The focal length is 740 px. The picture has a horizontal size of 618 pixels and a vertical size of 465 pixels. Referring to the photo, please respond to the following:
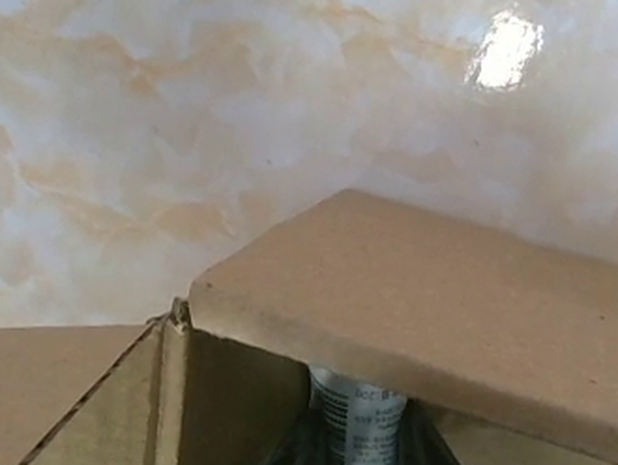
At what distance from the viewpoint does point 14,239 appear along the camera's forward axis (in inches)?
6.89

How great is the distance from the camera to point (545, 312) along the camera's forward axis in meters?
0.105

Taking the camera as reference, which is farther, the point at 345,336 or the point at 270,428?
the point at 270,428

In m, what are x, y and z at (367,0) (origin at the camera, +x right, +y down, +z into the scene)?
(0.011, -0.040, 0.132)

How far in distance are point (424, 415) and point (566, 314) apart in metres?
0.039

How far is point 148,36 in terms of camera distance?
0.149m

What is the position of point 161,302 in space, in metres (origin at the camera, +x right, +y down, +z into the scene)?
(-0.032, 0.016, 0.166)

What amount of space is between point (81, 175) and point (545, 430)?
0.117m

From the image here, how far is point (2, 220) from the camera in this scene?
175 millimetres

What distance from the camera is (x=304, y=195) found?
0.147m

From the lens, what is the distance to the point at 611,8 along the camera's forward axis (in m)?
0.118

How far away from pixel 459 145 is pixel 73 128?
0.081 metres

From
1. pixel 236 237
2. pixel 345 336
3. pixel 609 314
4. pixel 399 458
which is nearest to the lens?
pixel 345 336

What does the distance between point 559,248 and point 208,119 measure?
0.235 ft

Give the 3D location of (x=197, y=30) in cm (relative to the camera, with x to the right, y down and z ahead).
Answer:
(-2.0, -3.7, 14.5)

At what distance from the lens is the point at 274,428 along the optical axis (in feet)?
0.450

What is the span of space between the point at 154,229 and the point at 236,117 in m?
0.032

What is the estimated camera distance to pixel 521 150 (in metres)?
0.129

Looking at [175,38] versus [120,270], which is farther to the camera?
[120,270]

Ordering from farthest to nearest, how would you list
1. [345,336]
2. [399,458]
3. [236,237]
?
[236,237] > [399,458] > [345,336]

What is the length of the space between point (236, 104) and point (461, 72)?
4.4 centimetres

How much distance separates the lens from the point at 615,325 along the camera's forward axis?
4.11 inches

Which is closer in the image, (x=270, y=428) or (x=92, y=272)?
(x=270, y=428)
